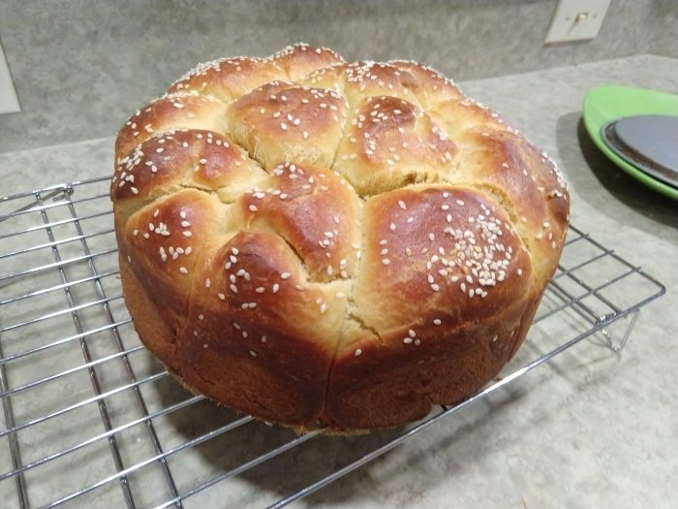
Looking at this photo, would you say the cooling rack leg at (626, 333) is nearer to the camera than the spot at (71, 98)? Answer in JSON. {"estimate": true}
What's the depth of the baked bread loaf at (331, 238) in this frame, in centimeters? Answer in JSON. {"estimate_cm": 35.5}
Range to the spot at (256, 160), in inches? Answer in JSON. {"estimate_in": 15.5}
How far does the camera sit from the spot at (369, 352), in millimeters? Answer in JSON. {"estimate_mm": 357}
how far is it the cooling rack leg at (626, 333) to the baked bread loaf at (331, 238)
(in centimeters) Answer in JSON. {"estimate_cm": 23.2}
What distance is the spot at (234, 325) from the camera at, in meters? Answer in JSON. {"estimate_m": 0.354}
